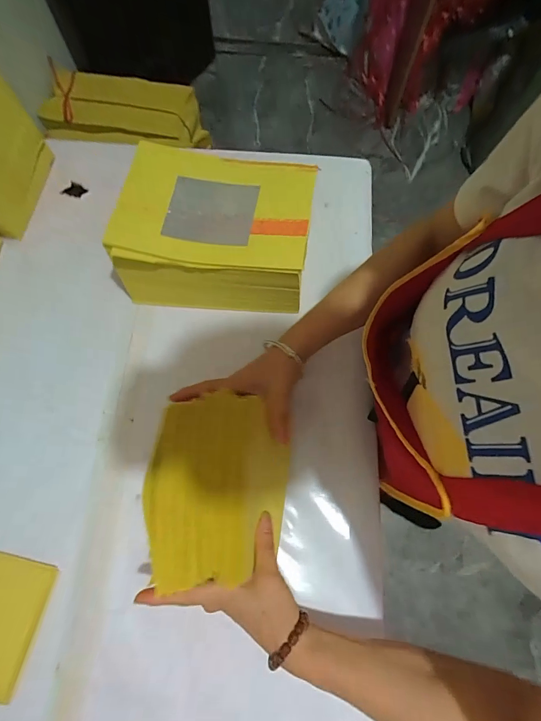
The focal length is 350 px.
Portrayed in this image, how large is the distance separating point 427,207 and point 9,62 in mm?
1767

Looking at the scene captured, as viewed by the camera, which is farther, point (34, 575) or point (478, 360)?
point (34, 575)

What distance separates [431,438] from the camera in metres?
0.224

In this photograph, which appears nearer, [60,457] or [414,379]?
[414,379]

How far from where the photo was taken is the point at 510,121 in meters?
1.885

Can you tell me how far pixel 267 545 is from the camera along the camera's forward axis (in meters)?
0.341

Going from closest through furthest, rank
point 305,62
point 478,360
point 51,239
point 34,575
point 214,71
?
point 478,360
point 34,575
point 51,239
point 214,71
point 305,62

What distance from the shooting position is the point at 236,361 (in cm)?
47.7

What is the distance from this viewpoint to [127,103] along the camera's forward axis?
1233 mm

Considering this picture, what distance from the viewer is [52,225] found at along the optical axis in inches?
21.38

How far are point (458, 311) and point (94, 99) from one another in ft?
4.963

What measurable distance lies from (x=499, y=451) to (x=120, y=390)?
0.403m

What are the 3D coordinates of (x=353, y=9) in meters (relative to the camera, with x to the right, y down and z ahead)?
(0.420, -1.764, 1.784)

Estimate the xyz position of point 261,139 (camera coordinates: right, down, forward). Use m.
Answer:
(-0.047, -1.151, 1.847)

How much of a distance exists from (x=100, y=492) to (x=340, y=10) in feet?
8.026

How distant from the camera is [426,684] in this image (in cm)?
28.4

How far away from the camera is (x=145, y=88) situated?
1214 millimetres

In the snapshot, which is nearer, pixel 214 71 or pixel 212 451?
pixel 212 451

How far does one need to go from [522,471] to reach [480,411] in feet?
0.113

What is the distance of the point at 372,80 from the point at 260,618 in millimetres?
2300

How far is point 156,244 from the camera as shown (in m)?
0.404

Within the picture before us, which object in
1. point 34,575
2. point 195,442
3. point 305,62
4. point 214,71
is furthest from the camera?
point 305,62

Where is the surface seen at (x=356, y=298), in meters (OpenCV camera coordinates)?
(0.090, -0.064, 0.371)
